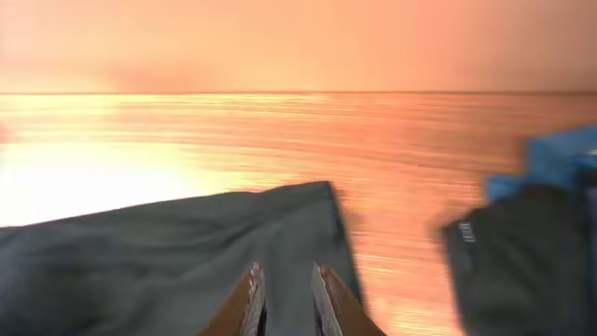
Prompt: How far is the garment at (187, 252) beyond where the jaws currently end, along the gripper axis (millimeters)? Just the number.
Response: 214

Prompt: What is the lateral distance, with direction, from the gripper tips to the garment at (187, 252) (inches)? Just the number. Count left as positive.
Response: +5.2

